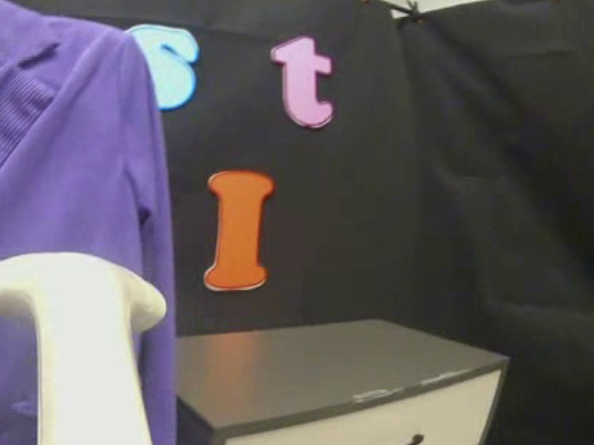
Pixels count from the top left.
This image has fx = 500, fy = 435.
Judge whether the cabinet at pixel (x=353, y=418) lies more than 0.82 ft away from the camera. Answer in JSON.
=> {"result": true}
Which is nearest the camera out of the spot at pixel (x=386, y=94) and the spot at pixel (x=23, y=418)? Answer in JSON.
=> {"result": "spot at pixel (x=23, y=418)"}
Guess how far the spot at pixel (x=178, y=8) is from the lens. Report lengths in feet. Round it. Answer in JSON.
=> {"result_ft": 4}
